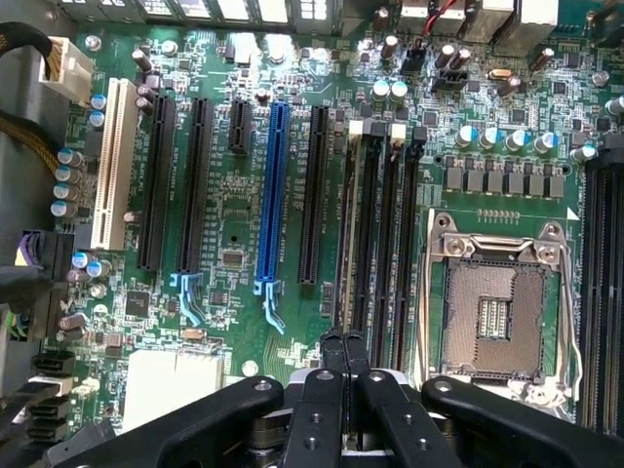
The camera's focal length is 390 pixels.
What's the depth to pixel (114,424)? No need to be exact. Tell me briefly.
Around 20 cm.

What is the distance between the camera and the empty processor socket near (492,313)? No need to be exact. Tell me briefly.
About 19 cm.

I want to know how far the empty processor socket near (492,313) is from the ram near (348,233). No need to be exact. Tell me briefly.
Somewhere around 8 cm.

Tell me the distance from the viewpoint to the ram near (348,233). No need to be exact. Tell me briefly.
Around 20 cm.

